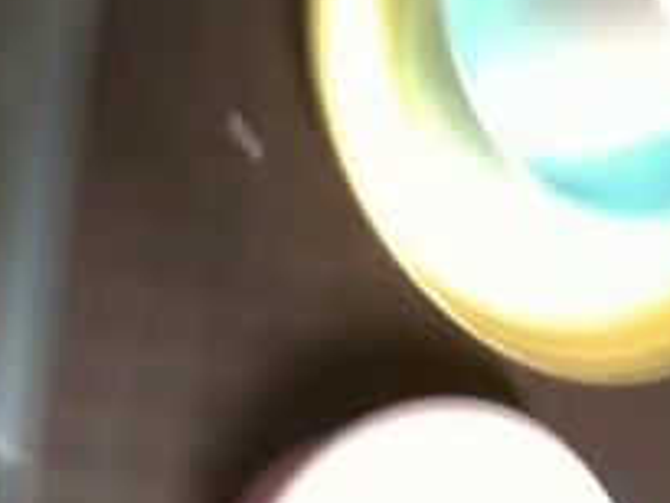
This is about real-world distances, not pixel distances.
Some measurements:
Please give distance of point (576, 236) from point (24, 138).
21.2 centimeters
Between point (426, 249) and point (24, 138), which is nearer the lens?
point (24, 138)
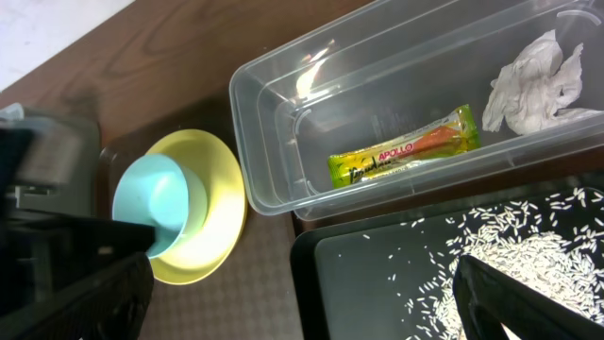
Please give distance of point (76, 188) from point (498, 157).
51.2 centimeters
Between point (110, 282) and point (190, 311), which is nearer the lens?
point (110, 282)
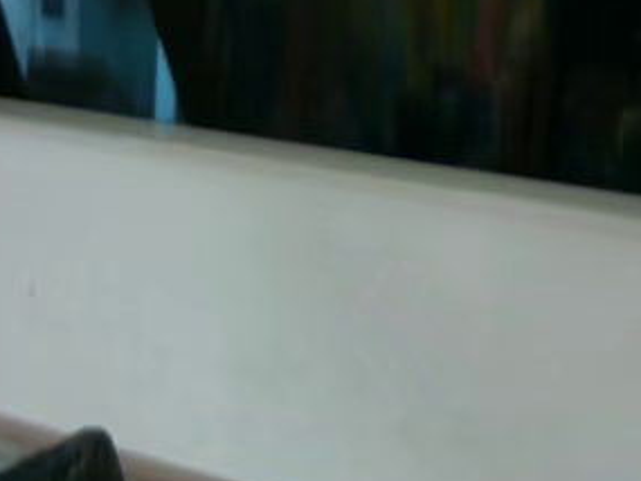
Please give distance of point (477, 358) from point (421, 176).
18.4 centimeters
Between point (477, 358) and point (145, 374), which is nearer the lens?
point (477, 358)
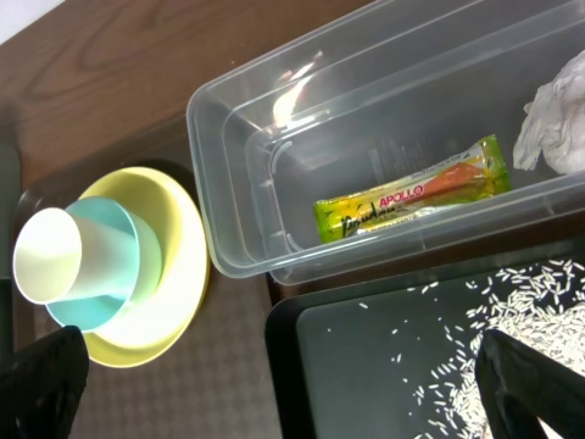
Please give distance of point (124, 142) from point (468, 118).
33.0 centimeters
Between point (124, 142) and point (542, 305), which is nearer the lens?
point (542, 305)
